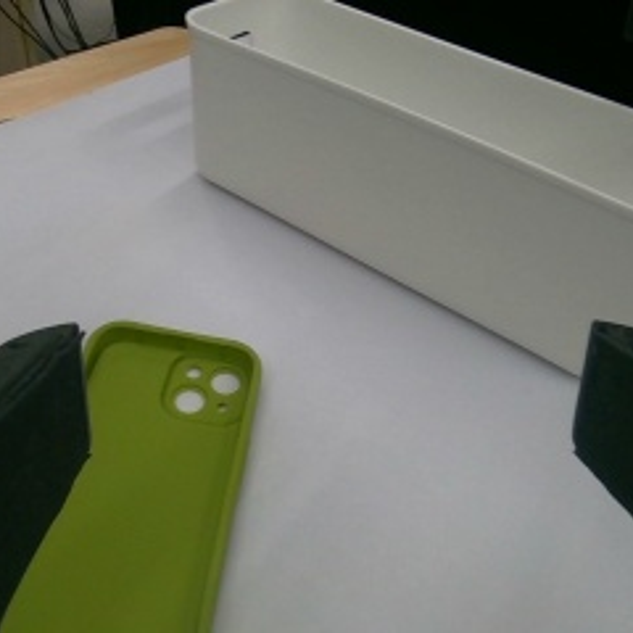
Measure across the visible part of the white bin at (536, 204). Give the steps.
True size ≈ 12.6 cm
Edges: (416, 288), (496, 62)
Size in pixels = √((496 - 416)² + (288 - 62)²) = 240 px
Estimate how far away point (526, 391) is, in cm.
26.7
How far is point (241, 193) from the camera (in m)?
0.338
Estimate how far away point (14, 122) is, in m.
0.381
